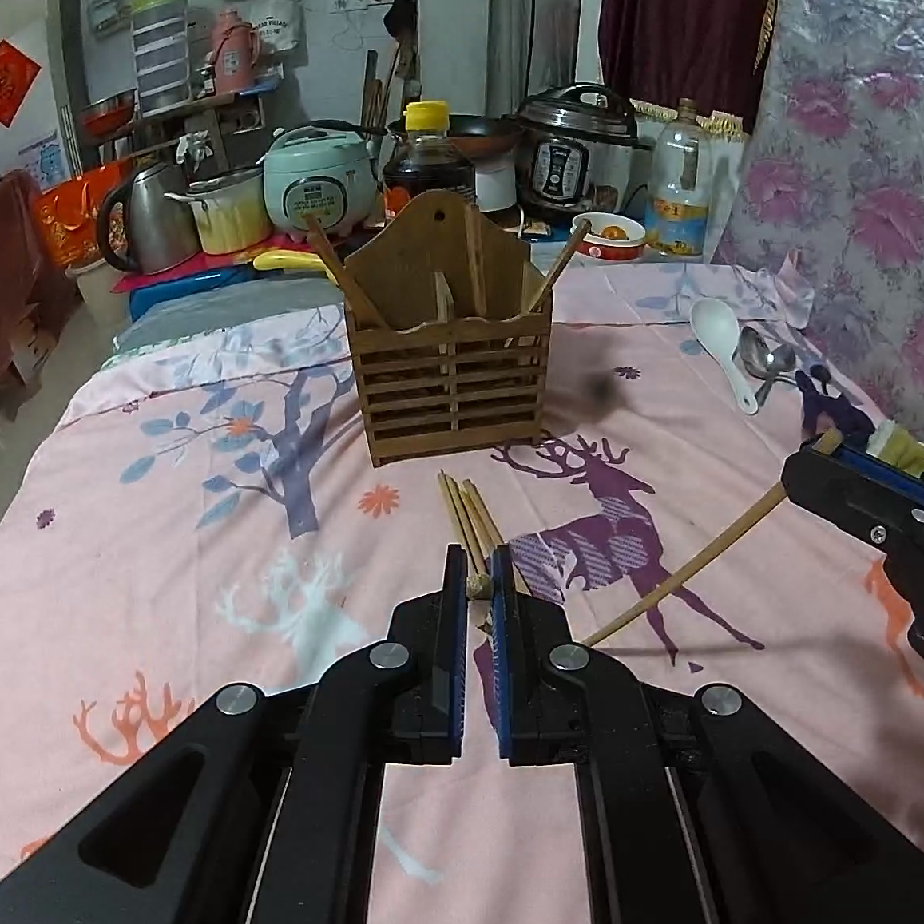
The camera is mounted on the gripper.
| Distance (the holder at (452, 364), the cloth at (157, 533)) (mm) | 266 |
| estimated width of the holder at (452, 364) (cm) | 14 |
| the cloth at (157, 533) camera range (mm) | 320 |
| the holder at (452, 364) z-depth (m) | 0.35 |
